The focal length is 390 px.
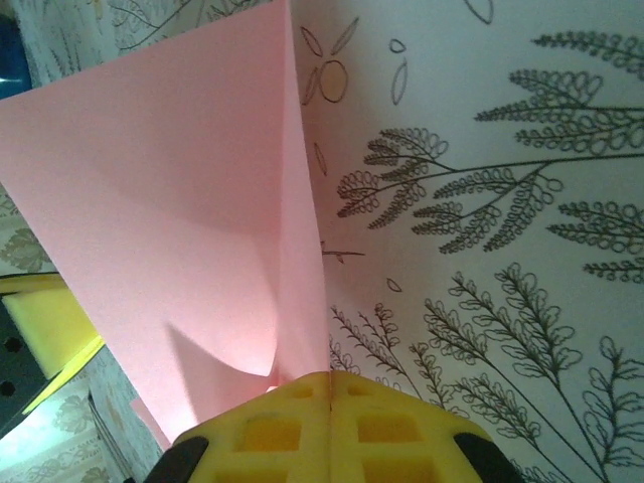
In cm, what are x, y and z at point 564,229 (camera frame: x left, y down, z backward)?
(-3.8, -0.2, -6.2)

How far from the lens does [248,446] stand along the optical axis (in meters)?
0.067

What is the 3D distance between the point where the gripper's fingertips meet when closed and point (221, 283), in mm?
42

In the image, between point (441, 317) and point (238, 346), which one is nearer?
point (441, 317)

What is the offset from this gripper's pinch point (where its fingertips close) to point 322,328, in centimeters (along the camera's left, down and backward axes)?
(0.2, -1.4, -0.4)

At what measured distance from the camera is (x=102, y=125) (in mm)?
97

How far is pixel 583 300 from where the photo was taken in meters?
0.062

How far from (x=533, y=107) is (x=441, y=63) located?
0.018 m

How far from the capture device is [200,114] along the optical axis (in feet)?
0.315

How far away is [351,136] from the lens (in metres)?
0.090

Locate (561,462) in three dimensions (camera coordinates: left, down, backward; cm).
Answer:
(-4.3, 4.0, -7.1)

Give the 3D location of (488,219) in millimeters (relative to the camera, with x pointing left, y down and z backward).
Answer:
(-29, -4, -70)

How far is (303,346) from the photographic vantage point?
0.343ft

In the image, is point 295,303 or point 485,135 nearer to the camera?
point 485,135

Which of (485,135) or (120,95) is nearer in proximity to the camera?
(485,135)

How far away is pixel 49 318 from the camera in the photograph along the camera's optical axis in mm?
148

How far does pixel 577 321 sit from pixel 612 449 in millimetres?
22

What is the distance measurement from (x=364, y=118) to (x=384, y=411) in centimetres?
5.9

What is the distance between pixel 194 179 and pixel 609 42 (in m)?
0.087

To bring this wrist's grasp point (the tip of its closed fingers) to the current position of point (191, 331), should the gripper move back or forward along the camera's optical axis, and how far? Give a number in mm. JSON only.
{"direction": "forward", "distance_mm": 22}

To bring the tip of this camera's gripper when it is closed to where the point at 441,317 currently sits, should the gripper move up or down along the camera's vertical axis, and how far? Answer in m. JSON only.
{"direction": "up", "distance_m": 0.019}

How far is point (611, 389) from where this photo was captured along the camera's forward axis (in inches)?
2.45

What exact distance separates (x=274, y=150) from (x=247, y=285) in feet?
0.124

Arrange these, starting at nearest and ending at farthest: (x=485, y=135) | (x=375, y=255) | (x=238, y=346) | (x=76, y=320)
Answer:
(x=485, y=135) < (x=375, y=255) < (x=238, y=346) < (x=76, y=320)

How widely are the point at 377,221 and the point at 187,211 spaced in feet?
0.165

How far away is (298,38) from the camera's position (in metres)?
0.094

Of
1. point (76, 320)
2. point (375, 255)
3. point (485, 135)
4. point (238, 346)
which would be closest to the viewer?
point (485, 135)
